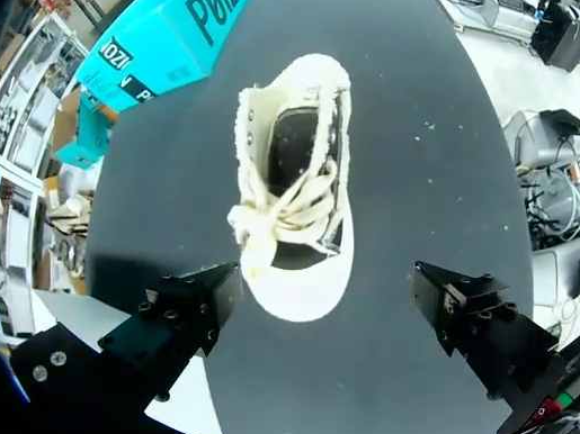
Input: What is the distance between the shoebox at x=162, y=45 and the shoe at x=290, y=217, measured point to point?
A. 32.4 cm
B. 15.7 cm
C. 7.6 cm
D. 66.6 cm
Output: A.
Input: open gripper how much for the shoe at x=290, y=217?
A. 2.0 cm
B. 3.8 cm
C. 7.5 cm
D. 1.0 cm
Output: C.
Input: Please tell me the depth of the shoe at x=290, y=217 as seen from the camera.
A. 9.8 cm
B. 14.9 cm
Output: B.
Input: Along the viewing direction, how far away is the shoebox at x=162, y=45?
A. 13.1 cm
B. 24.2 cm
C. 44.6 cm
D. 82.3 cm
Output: B.
